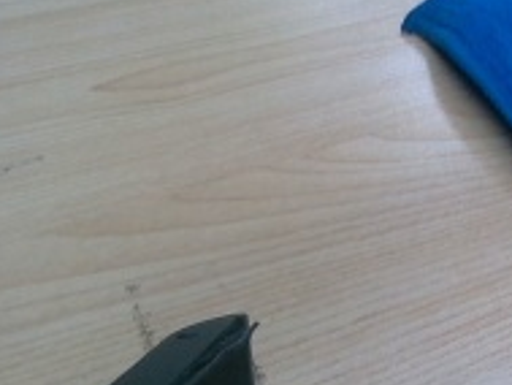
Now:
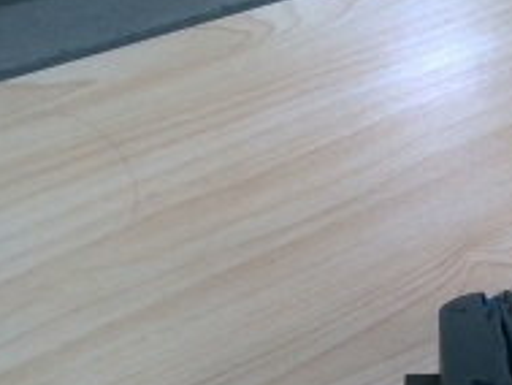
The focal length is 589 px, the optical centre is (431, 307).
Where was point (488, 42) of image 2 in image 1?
out of view
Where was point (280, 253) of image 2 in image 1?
out of view
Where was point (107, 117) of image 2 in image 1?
out of view
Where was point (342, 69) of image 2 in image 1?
out of view
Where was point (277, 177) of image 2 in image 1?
out of view
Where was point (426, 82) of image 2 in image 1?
out of view
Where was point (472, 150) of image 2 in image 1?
out of view
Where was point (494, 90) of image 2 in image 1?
out of view
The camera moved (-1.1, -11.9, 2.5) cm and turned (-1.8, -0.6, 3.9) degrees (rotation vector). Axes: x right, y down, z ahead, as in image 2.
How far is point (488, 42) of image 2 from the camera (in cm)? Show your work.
In image 1: out of view, so can't triangulate
Estimated depth ≈ 27.7 cm
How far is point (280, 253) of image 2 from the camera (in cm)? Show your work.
In image 1: out of view, so can't triangulate
Estimated depth ≈ 20.6 cm
